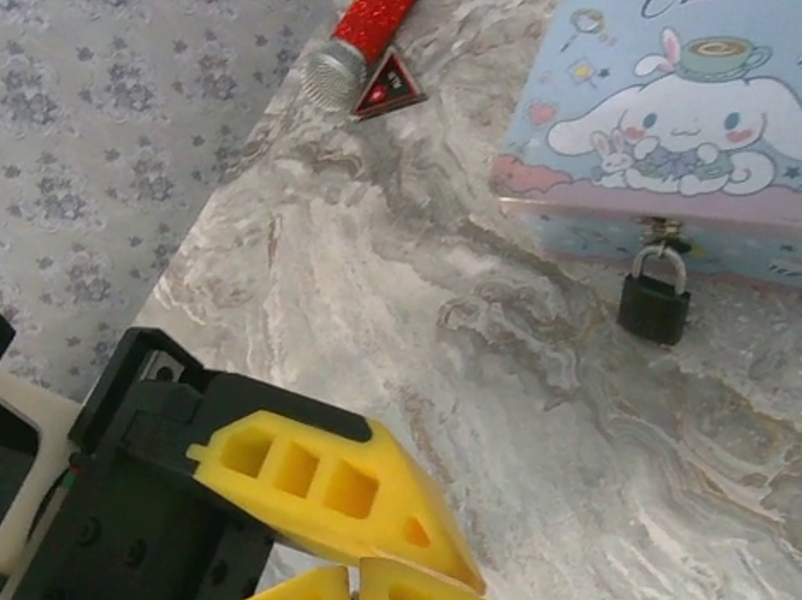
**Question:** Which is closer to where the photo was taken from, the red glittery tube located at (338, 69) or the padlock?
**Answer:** padlock

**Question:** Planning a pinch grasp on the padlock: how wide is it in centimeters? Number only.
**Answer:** 3.1

